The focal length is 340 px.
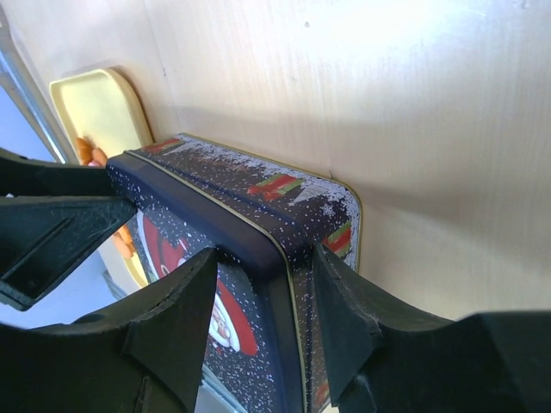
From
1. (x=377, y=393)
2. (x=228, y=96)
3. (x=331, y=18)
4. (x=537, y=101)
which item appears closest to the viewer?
(x=377, y=393)

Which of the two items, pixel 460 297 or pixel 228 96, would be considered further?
pixel 228 96

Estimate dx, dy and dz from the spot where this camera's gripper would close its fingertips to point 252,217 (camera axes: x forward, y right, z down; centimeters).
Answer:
(0.3, -0.6, -1.6)

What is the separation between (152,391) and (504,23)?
136 mm

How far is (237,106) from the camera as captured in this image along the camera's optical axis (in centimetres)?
19.3

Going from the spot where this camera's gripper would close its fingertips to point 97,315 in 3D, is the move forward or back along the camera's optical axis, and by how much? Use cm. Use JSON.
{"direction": "back", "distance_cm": 7.3}

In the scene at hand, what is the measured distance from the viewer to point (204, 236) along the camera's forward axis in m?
0.155

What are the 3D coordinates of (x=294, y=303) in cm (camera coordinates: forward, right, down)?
(14.5, 0.8, 4.0)

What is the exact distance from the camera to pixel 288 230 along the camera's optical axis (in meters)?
0.143

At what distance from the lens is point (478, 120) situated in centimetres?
11.6

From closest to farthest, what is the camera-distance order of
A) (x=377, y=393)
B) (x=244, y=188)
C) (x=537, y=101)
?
(x=377, y=393) → (x=537, y=101) → (x=244, y=188)

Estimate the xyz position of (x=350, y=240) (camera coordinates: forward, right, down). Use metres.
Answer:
(0.167, 0.036, 0.015)

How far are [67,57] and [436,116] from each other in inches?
13.43

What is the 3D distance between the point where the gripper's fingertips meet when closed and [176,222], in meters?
0.055

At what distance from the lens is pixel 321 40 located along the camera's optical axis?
141 mm

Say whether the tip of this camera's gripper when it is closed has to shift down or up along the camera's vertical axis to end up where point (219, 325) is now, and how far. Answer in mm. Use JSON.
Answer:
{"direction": "down", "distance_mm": 46}

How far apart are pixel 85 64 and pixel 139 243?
0.175 metres

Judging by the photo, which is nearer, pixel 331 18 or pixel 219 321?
pixel 331 18

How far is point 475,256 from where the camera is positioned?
0.138 metres

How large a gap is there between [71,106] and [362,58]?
35.2 cm

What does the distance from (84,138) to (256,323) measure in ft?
1.117

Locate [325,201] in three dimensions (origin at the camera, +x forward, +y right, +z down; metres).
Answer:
(0.158, 0.023, -0.003)

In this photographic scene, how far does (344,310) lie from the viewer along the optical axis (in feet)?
0.271

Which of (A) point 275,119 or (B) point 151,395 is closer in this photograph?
(B) point 151,395

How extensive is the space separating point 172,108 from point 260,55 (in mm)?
98

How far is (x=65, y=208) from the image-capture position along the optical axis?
0.207 metres

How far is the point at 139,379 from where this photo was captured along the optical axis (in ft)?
0.213
